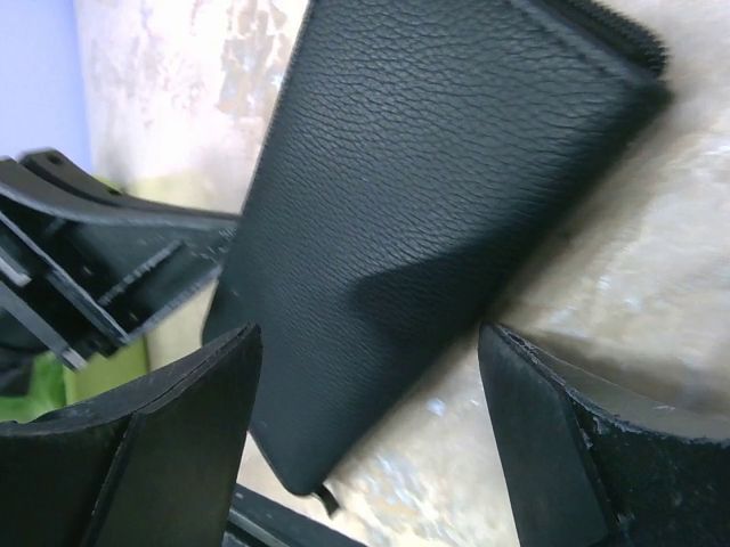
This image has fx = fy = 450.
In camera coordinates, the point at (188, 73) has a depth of 0.341 m.
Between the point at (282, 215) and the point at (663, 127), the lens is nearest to the point at (663, 127).
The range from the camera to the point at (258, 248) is 0.184 m.
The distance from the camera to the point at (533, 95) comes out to 0.099 m.
